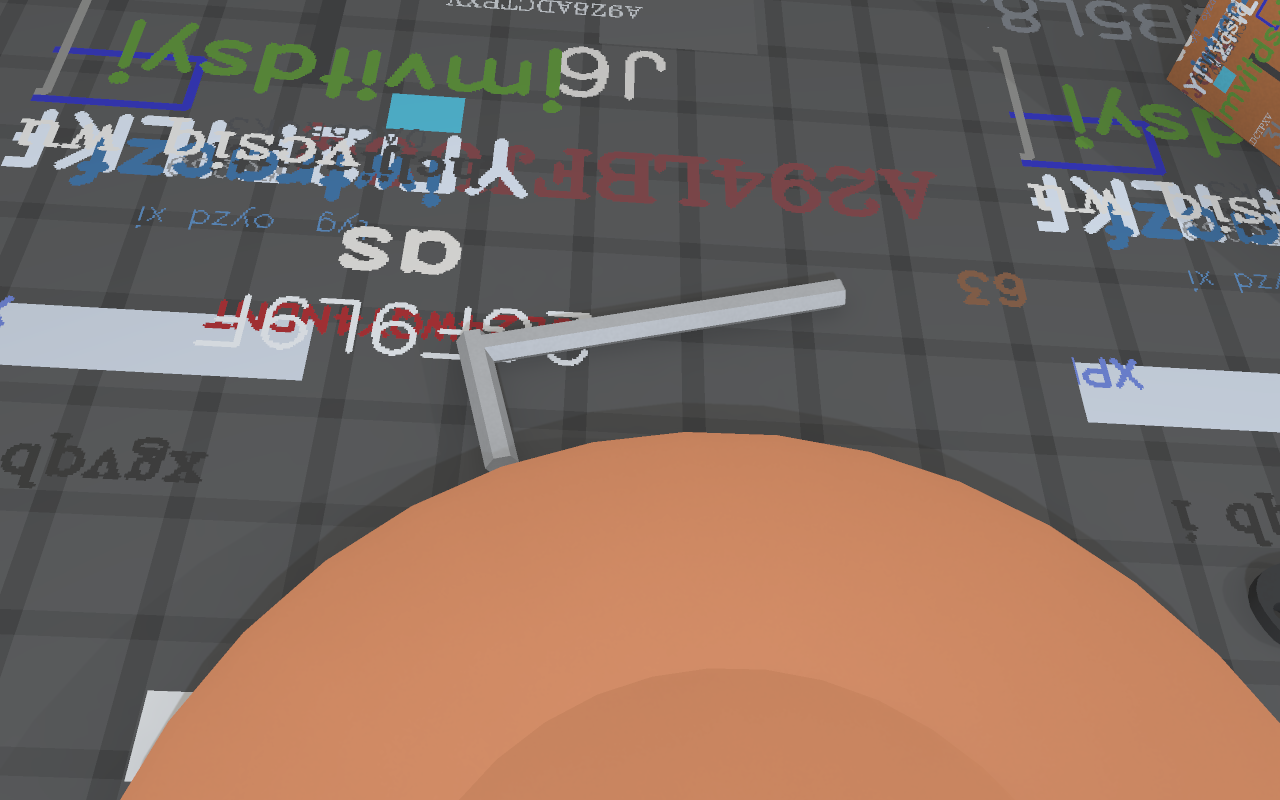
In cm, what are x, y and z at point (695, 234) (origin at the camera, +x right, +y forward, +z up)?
(1.3, 28.9, 4.0)

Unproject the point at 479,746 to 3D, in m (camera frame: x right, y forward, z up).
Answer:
(-0.028, 0.207, -0.059)

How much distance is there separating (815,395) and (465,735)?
0.349 ft

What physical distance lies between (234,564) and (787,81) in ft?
0.626

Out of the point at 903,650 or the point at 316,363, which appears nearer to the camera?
the point at 903,650

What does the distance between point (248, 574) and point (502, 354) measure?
69 millimetres

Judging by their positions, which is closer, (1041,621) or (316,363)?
(1041,621)

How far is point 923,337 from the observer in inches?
10.84

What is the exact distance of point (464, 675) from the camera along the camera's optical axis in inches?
8.26

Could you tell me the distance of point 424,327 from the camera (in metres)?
0.266

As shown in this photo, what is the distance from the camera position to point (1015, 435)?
0.857 feet

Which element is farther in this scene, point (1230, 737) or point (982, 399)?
point (982, 399)

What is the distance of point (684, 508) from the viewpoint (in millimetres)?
230

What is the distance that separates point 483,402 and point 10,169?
13.3cm

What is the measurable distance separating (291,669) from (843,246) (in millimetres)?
161

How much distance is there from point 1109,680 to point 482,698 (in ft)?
0.367

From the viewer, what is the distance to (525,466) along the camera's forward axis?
0.230m

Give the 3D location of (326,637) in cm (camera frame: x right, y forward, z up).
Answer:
(-5.4, 20.8, -4.1)

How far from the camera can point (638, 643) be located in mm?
219

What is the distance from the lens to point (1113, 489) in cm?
25.5

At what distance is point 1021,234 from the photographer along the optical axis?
0.297m
